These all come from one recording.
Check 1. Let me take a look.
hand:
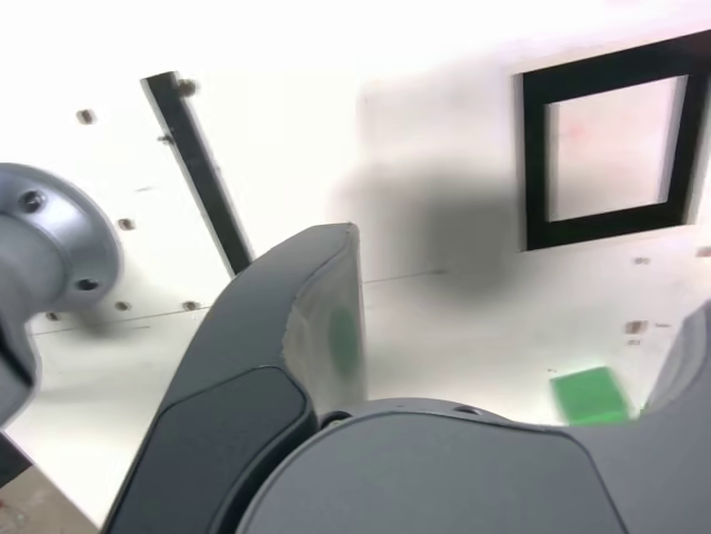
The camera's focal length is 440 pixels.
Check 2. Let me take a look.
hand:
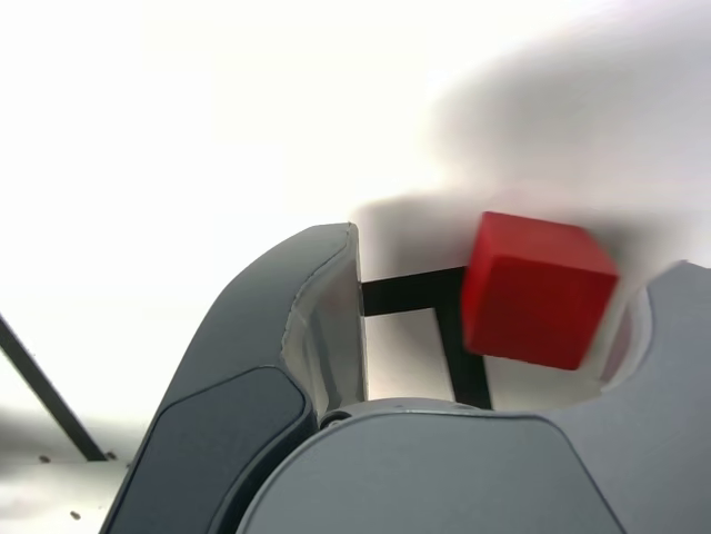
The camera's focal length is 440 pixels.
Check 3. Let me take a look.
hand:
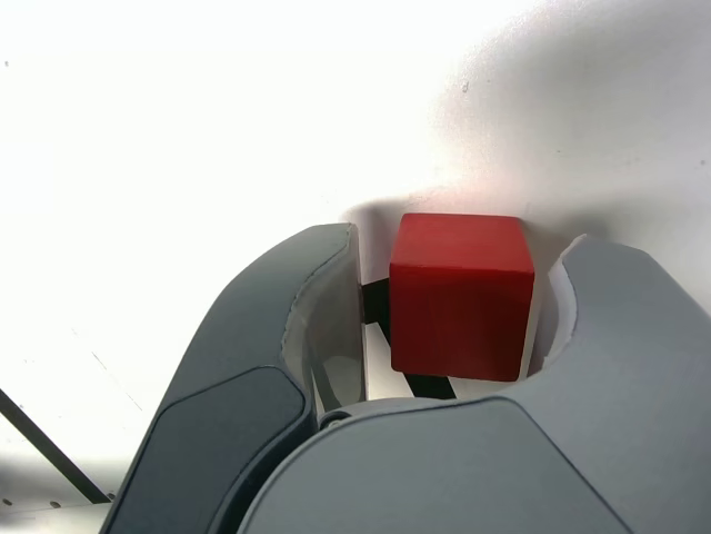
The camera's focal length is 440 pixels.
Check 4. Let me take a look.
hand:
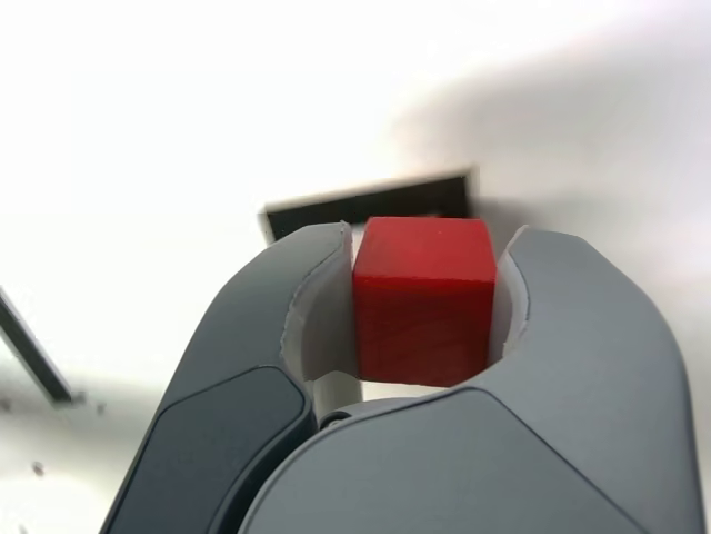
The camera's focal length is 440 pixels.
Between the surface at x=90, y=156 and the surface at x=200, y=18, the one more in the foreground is the surface at x=200, y=18.
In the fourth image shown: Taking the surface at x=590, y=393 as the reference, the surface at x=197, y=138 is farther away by 13.1 cm.
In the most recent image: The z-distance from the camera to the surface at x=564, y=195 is 18.2 cm.
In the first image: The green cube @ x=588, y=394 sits 31.3 cm from the camera.
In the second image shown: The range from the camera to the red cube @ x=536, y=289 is 14.1 cm.
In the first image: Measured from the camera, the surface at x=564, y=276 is 28.0 cm away.
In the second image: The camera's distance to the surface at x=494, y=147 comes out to 16.0 cm.
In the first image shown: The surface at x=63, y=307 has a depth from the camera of 29.5 cm.
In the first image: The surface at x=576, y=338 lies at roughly 30.8 cm from the camera.
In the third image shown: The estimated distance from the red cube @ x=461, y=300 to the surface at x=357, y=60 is 8.1 cm.
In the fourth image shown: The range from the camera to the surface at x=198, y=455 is 6.3 cm.
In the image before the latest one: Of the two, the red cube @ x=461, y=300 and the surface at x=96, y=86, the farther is the surface at x=96, y=86.
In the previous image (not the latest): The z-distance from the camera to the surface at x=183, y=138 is 16.2 cm.
